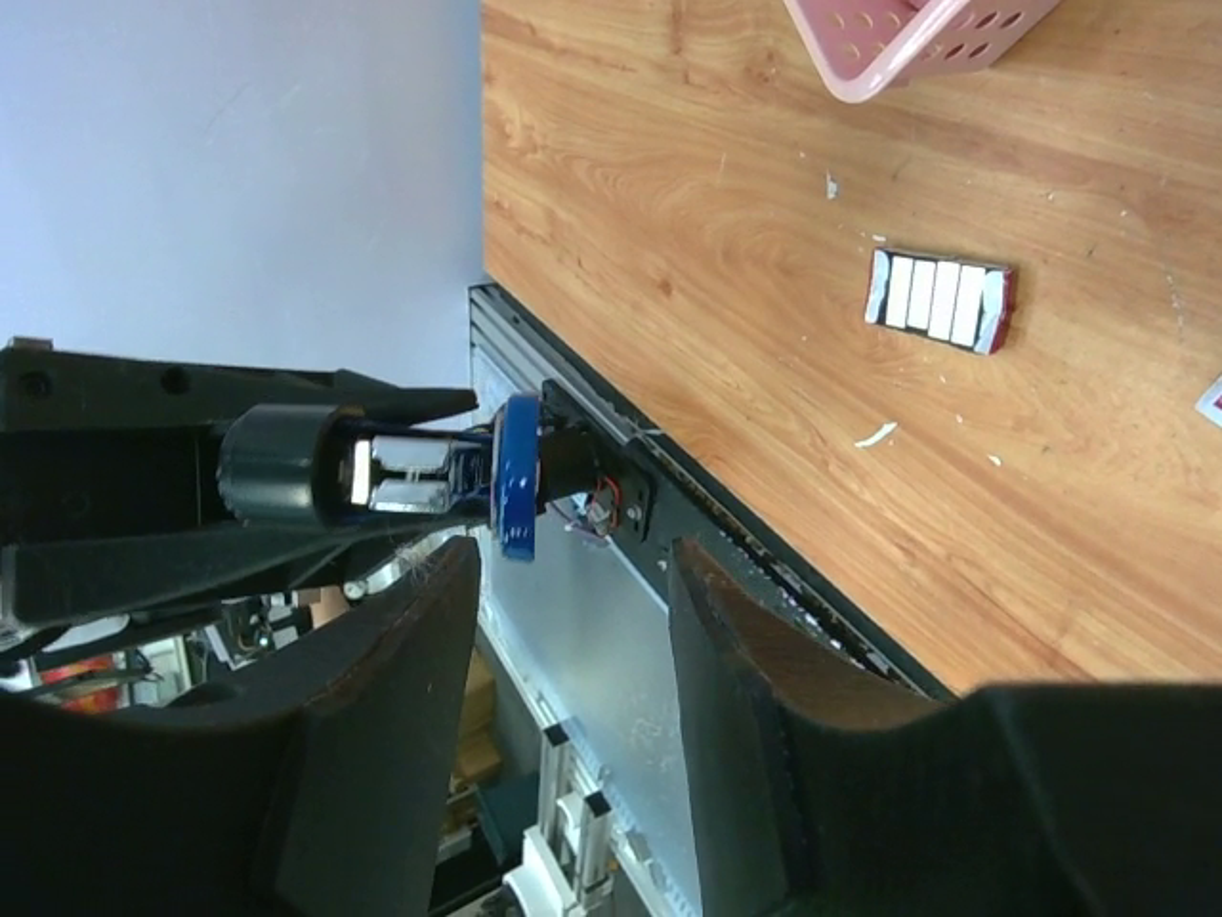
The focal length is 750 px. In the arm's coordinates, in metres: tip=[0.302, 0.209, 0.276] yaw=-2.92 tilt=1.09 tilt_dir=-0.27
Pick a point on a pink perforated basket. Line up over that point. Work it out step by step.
Pink perforated basket: pixel (961, 37)
Spot straight below the gripper: (1201, 354)
Error right in the picture ≈ -0.079 m
Error up in the picture ≈ 0.105 m
Picture right, in the arm's axes = (cos(yaw), sin(yaw)) = (cos(-2.92), sin(-2.92)) = (-0.976, -0.220)
Picture up, in the arm's axes = (-sin(yaw), cos(yaw)) = (0.220, -0.976)
Move = error right × picture right + error up × picture up = -0.079 × (-0.976, -0.220) + 0.105 × (0.220, -0.976) = (0.100, -0.085) m
Target = tip + move = (0.302, 0.209) + (0.100, -0.085) = (0.402, 0.124) m
Distance to move = √(0.100² + (-0.085)²) = 0.131 m
Lined up before the move (within 0.02 m)? 0.131 ≥ 0.02, so no
